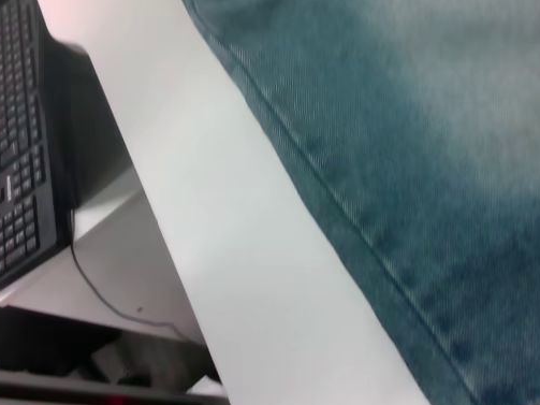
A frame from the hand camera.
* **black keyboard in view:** 1
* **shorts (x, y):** (466,162)
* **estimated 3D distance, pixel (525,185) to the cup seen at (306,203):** no cup in view
